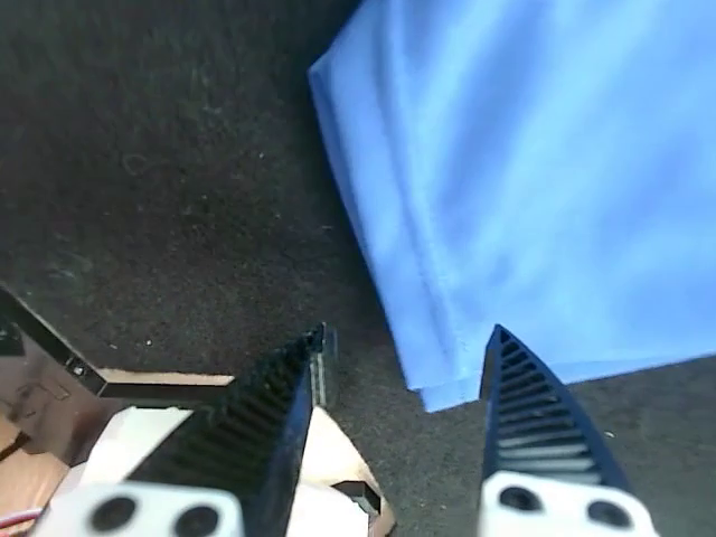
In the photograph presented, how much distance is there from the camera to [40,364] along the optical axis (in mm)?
167

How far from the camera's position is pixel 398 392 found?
0.163 m

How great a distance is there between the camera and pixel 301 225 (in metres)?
0.136

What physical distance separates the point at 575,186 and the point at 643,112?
0.072 ft

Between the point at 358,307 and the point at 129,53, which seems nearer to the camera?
the point at 129,53

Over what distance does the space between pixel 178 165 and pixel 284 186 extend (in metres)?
0.028

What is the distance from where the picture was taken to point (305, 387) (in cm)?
11.3

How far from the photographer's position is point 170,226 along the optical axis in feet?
0.455

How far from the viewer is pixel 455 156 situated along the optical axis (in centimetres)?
12.5

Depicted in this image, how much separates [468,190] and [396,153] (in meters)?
0.021

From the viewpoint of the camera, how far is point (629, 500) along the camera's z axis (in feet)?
0.251

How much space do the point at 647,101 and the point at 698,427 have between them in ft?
0.358

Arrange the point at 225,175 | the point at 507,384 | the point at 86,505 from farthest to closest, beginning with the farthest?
1. the point at 225,175
2. the point at 507,384
3. the point at 86,505

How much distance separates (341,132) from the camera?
12.3 centimetres

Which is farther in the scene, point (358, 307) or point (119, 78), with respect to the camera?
point (358, 307)

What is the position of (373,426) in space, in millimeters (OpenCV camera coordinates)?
(7, 56, 172)

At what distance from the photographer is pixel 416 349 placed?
152mm

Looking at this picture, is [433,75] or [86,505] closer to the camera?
[86,505]

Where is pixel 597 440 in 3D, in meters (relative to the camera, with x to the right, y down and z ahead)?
(0.043, 0.031, 0.089)

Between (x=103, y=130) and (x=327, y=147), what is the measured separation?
0.184ft

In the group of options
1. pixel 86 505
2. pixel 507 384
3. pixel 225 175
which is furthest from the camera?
pixel 225 175

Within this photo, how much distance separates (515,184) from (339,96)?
0.159ft

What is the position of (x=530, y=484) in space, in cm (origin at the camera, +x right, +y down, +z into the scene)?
(2.7, 3.4, 7.9)
